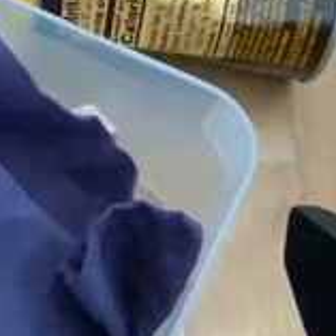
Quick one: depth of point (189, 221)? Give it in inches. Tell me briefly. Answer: Point (189, 221) has a depth from the camera of 6.9 inches.
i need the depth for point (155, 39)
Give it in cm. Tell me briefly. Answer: Relative to the camera, point (155, 39) sits at a depth of 23.7 centimeters.
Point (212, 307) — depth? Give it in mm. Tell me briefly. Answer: Point (212, 307) is at a depth of 238 millimeters.
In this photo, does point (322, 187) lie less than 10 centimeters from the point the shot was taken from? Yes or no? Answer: No.
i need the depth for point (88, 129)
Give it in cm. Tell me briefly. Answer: The range from the camera to point (88, 129) is 19.5 centimeters.
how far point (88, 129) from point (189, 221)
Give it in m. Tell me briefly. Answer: Point (189, 221) lies at a distance from point (88, 129) of about 0.041 meters.
